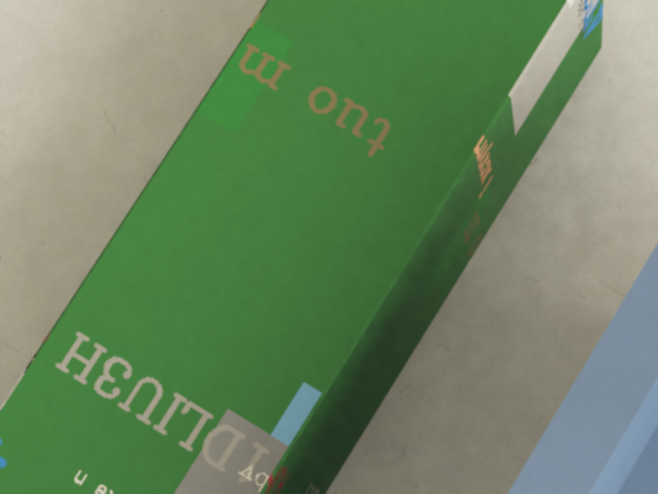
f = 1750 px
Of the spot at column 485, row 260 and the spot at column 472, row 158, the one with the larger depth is the spot at column 485, row 260.
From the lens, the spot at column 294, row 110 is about 43 centimeters away.
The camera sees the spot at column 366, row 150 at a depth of 42 centimeters.
